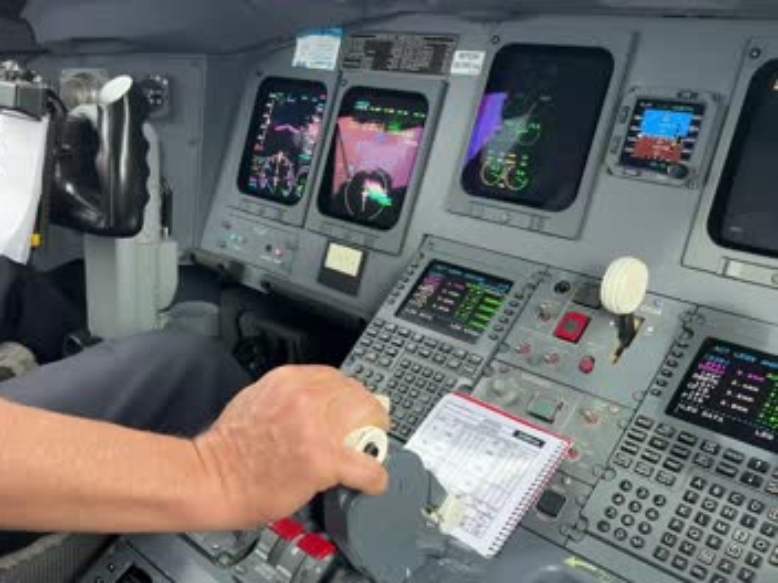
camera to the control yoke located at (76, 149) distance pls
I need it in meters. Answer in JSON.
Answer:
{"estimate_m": 1.251}
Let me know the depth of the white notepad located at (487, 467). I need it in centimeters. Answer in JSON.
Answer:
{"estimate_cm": 107.5}
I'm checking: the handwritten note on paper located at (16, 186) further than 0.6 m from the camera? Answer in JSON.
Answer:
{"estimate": true}
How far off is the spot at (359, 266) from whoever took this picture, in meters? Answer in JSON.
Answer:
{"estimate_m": 1.422}
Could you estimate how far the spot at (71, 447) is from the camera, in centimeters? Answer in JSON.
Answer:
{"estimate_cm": 79.0}
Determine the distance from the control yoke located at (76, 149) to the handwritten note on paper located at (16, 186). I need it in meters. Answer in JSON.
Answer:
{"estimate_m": 0.094}
